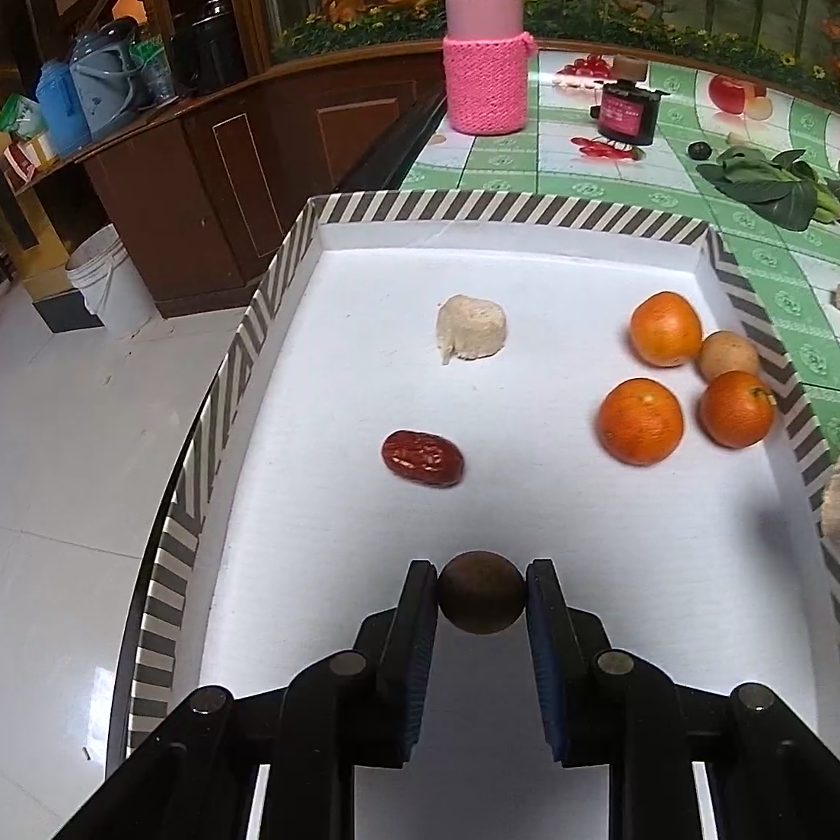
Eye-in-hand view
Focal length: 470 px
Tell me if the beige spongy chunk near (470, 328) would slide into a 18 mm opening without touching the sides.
No
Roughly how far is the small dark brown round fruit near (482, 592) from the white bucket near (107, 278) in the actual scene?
Around 1786 mm
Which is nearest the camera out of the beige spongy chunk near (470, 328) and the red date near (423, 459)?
The red date
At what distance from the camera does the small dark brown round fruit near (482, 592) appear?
Around 112 mm
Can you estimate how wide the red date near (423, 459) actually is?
Around 17 mm
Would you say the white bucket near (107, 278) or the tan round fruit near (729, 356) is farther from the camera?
The white bucket
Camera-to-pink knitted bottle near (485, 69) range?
Around 304 mm
